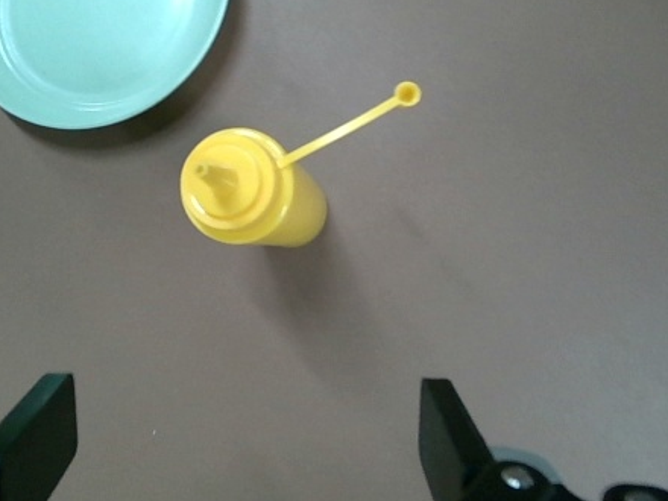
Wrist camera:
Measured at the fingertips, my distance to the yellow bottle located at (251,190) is 3.2 in.
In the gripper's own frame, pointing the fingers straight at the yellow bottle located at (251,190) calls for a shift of 0.2 in to the left and 1.9 in up.
